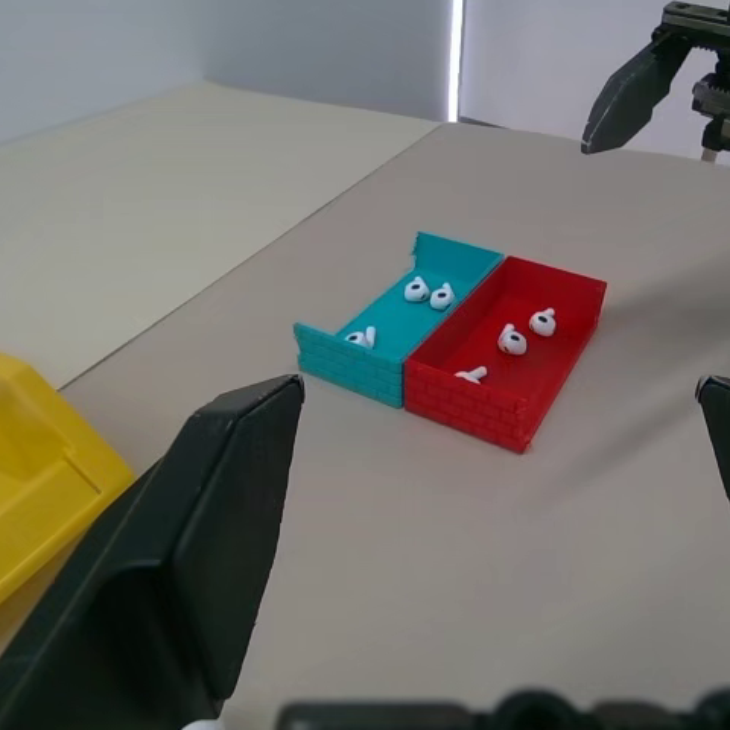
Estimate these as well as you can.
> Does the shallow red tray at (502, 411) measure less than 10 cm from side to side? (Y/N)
Y.
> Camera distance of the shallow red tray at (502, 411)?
Depth: 29.9 cm.
